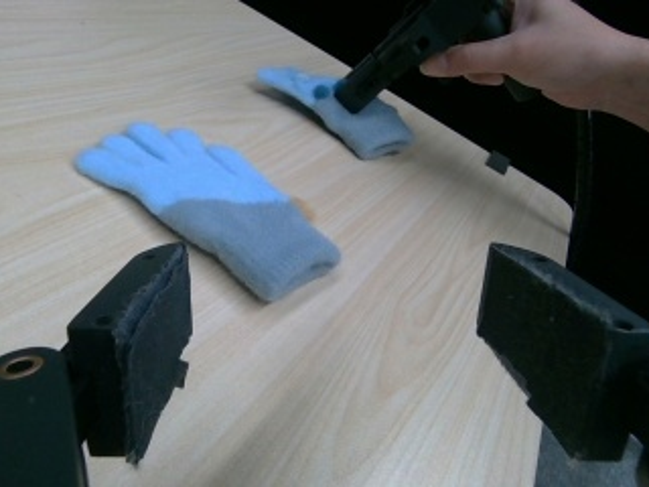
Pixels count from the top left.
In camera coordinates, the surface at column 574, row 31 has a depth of 290 mm.
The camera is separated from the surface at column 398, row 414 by 179 mm.
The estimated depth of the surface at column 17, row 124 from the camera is 213 mm.
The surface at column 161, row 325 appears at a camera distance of 79 mm.
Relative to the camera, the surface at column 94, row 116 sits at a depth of 244 mm.
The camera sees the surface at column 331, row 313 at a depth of 207 mm.
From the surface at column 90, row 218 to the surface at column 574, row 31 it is 309 mm.
